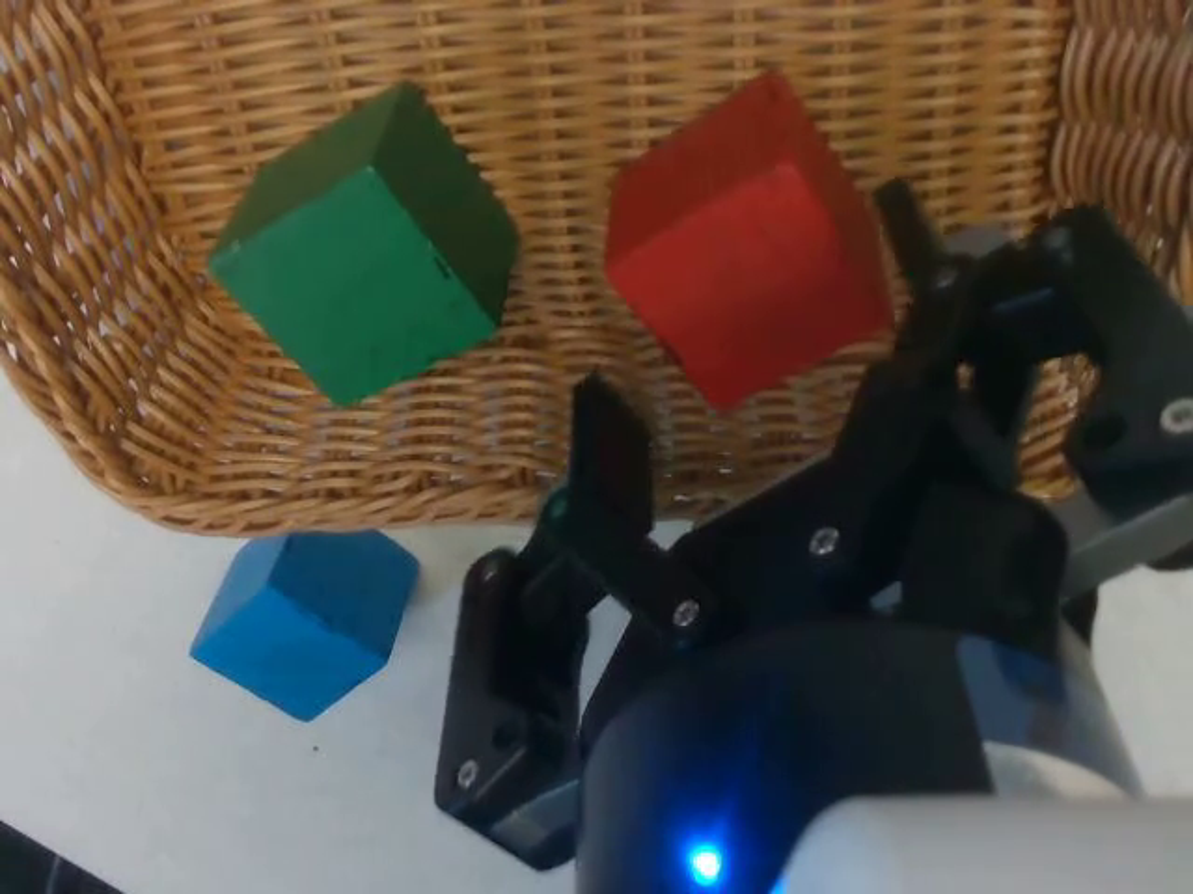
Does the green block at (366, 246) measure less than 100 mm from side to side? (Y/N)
Y
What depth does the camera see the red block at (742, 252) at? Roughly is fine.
Its depth is about 250 mm.
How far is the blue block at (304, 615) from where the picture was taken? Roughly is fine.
Estimated at 364 mm.
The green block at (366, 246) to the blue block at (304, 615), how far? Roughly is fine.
My estimate is 150 mm.
